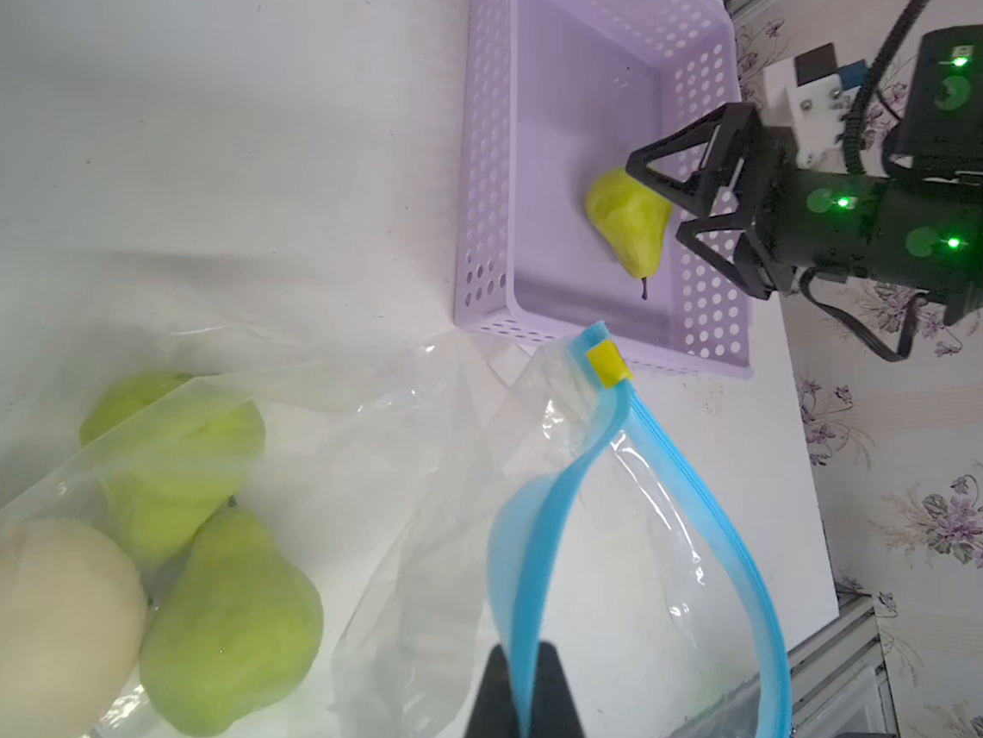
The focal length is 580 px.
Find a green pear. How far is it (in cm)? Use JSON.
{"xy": [234, 635], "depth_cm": 25.1}
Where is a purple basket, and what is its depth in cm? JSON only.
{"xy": [601, 46], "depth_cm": 56.1}
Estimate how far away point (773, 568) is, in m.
0.59
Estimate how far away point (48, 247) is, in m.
0.28
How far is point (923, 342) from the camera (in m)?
0.65
